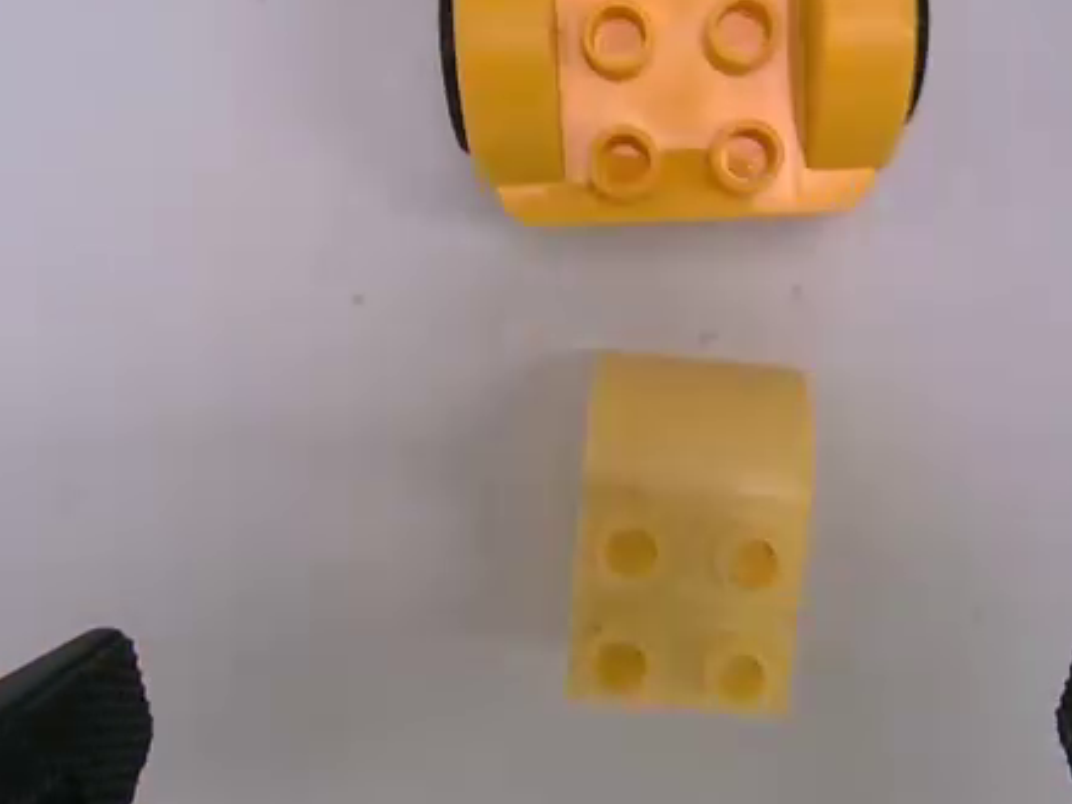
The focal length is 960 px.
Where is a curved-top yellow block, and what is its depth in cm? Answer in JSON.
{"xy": [690, 529], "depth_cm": 13.3}
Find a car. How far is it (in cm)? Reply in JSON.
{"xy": [680, 57], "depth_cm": 12.2}
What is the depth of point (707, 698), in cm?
13.5
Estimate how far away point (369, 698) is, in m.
0.157
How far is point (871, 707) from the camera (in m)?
0.156
